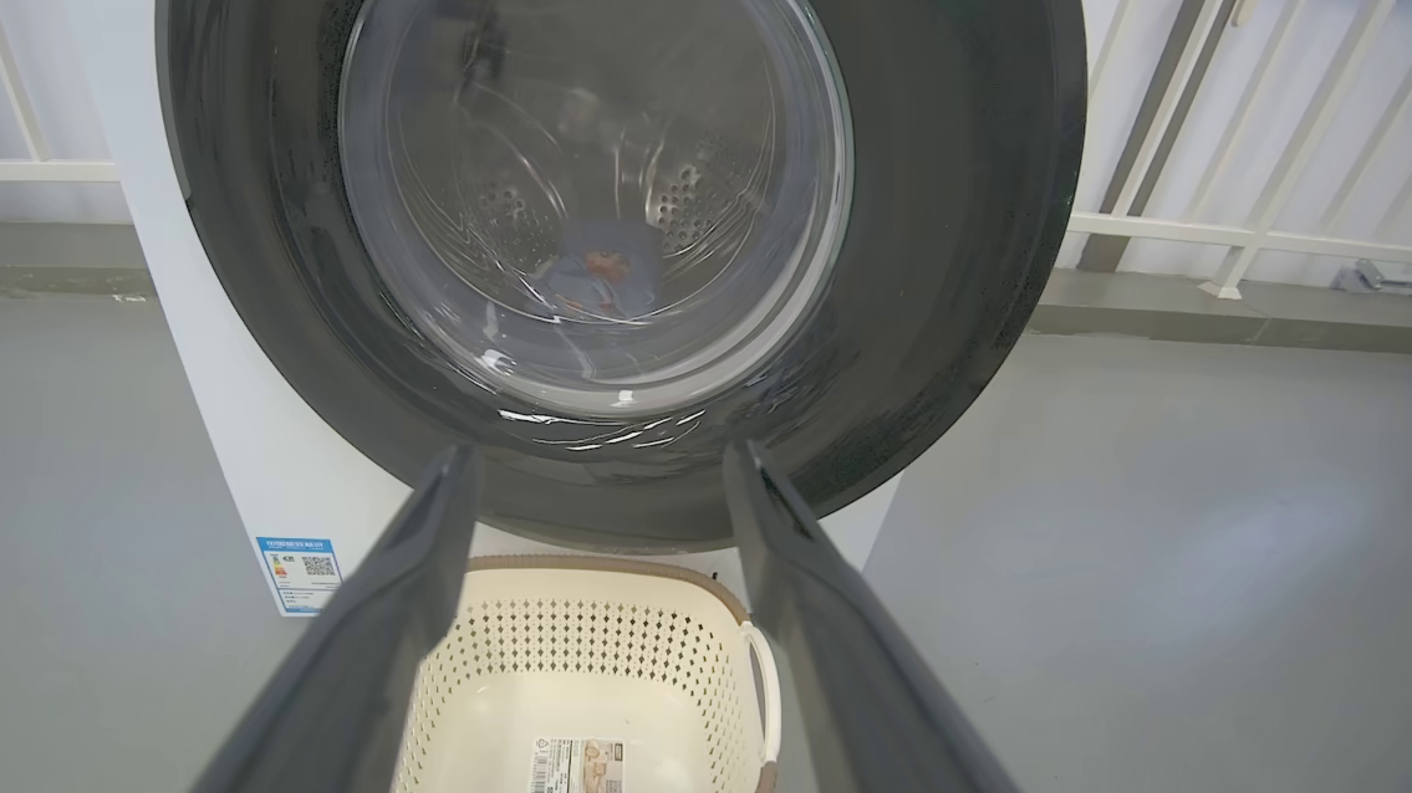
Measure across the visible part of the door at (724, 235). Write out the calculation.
Actual size ≈ 43.1 cm
Opposite edges: (199, 235), (1064, 235)
Apparent size = 1064 - 199 = 865 px
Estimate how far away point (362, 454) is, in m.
0.46
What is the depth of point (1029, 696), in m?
0.54
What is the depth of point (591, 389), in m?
0.42
